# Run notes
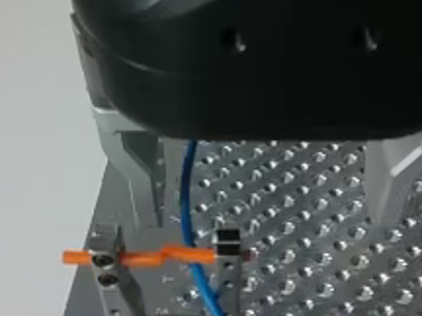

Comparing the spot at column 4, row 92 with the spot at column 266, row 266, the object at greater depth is the spot at column 4, row 92.
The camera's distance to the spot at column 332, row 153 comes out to 37.8 centimetres.
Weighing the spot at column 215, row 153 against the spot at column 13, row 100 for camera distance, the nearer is the spot at column 215, row 153.
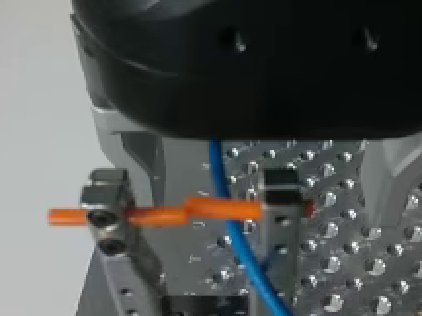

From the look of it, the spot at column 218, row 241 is 28.3 centimetres from the camera.
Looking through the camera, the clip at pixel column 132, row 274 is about 9.8 centimetres away.
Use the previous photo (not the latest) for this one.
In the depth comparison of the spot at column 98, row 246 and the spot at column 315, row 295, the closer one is the spot at column 98, row 246.
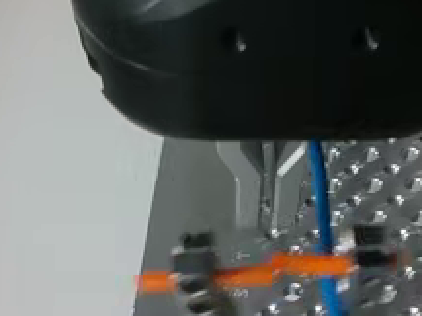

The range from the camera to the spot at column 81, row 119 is 39.5 centimetres.
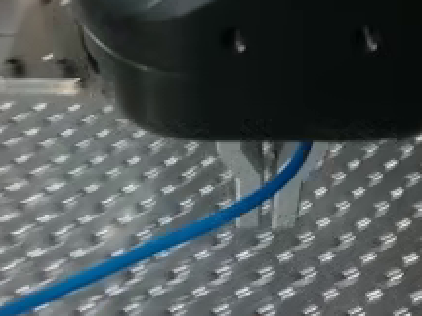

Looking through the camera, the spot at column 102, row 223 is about 29.5 centimetres away.
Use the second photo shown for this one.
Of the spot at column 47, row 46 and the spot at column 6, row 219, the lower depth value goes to the spot at column 6, row 219.
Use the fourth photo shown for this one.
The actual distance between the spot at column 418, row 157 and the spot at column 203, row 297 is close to 14.5 centimetres.
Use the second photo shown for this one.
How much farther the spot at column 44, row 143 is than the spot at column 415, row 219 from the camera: 9.6 centimetres.
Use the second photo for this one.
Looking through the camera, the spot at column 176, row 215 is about 9.0 centimetres away.
